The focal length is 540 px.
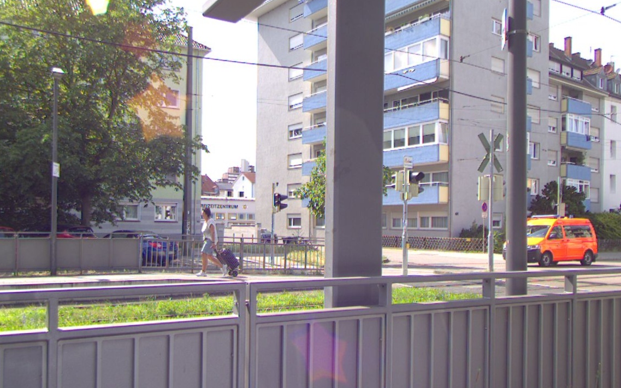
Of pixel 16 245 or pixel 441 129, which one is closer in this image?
pixel 16 245

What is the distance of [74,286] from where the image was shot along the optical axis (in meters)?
9.95

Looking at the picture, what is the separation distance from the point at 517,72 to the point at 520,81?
71 millimetres

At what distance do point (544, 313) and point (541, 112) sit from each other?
3937 centimetres

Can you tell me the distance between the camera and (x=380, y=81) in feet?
8.95

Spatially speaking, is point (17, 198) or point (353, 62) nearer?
point (353, 62)

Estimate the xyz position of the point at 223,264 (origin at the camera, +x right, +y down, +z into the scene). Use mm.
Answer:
(-2140, 1666, 12965)

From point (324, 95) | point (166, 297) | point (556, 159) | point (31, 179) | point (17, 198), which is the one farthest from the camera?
point (556, 159)

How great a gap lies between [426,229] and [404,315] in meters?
30.8

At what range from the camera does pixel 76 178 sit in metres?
22.2

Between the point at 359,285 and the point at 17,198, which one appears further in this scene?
the point at 17,198

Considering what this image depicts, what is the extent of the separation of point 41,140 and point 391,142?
92.7 feet

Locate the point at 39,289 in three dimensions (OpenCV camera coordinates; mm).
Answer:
(-5104, 1729, 9610)

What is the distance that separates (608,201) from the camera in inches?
2164

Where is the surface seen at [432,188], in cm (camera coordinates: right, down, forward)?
(803, -30, 3687)

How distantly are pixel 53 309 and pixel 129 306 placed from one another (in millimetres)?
1245

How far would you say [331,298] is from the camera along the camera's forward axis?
1076cm

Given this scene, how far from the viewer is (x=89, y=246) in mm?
12476

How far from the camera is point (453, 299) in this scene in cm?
1041

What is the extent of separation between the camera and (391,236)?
3991 cm

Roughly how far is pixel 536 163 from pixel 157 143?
33.8 meters

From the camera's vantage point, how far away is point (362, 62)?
8.75ft

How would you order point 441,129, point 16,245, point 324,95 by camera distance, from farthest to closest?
point 441,129 → point 16,245 → point 324,95
